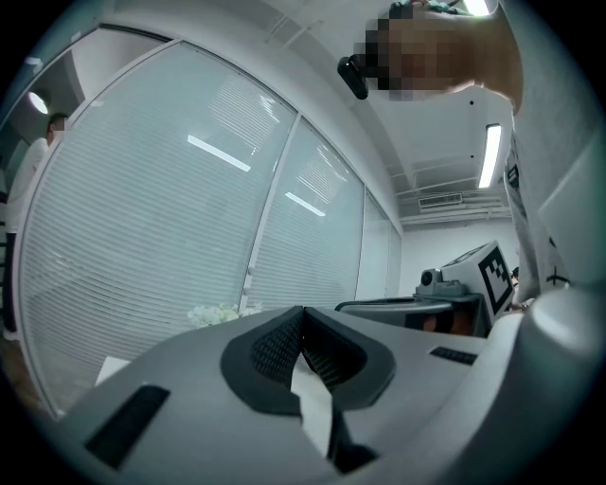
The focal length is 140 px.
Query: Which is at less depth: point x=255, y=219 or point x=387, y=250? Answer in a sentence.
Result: Point x=255, y=219 is closer to the camera.
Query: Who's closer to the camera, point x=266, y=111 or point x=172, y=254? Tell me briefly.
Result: Going with point x=172, y=254.
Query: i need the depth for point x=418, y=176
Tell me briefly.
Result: 2.338 meters or so.
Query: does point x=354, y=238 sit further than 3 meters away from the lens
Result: No.
